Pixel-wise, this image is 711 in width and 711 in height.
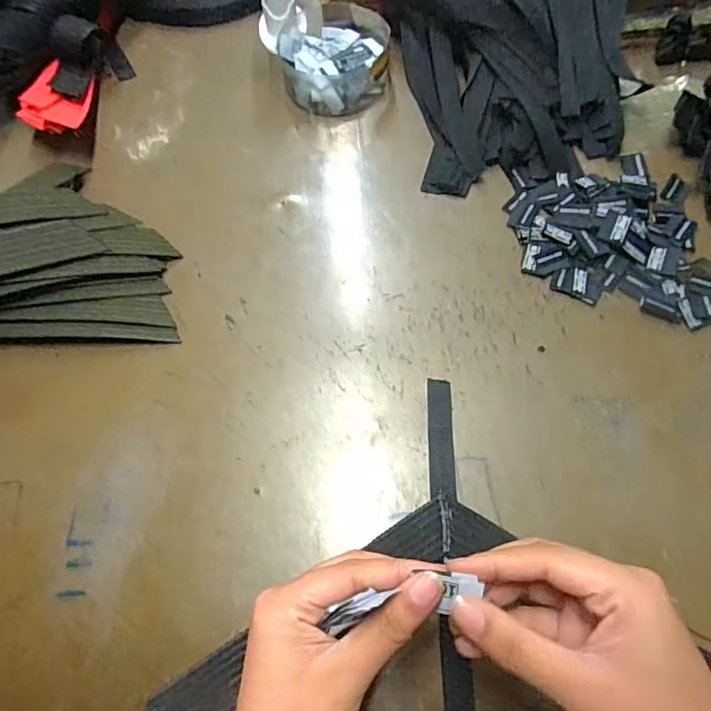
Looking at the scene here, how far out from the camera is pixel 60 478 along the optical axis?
0.351 metres

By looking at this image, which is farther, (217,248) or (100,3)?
(100,3)

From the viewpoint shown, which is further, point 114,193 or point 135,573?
point 114,193

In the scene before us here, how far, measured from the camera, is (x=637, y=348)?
360mm

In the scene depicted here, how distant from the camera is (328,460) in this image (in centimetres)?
34.1

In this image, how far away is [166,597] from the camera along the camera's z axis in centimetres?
31.5

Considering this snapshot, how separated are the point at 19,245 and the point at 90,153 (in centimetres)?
13.9

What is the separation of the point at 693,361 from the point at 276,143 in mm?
380

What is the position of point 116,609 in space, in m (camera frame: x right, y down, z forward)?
(-0.145, 0.155, 0.314)

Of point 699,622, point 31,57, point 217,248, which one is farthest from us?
point 31,57

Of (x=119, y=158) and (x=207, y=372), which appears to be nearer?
(x=207, y=372)

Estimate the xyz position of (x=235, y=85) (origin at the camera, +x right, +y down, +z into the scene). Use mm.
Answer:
(-116, -259, 494)

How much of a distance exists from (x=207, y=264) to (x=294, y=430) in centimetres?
15.5

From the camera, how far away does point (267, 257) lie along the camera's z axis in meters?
0.412

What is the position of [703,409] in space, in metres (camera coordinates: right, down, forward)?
(0.235, 0.037, 0.343)

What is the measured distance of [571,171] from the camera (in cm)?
41.7

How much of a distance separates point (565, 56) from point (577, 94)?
0.033 meters

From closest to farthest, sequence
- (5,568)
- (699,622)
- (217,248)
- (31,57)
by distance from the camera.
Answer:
(699,622) < (5,568) < (217,248) < (31,57)

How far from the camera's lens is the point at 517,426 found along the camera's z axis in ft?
1.128

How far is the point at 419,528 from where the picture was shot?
318 millimetres

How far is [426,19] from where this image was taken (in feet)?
1.508

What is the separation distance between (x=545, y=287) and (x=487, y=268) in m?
0.045

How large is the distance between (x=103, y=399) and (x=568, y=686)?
1.075 feet
